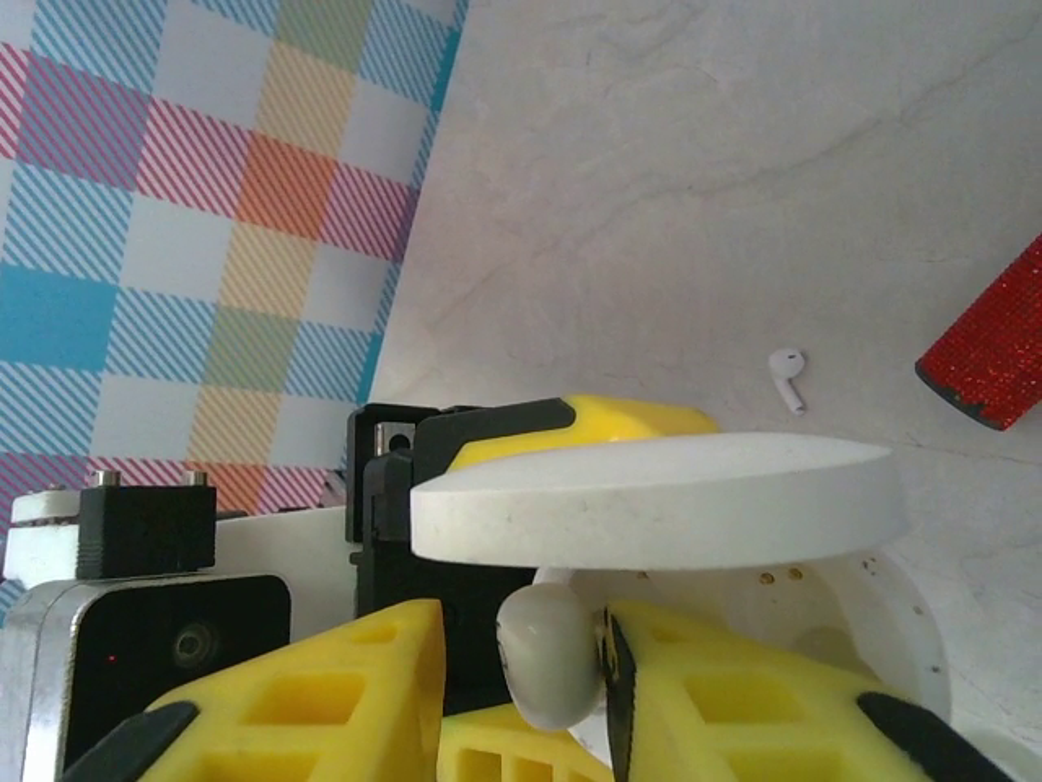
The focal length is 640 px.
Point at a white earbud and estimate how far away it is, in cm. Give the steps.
Position in the image: (547, 655)
Edges: (539, 584), (560, 729)
Size in pixels = √((560 - 539)² + (729 - 584)²) = 147 px
True size ≈ 1.8 cm
Depth = focal length × true size / size in pixels = 640 × 1.8 / 147 = 7.8 cm
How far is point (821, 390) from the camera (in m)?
0.310
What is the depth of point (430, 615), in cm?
8.4
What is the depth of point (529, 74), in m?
0.540
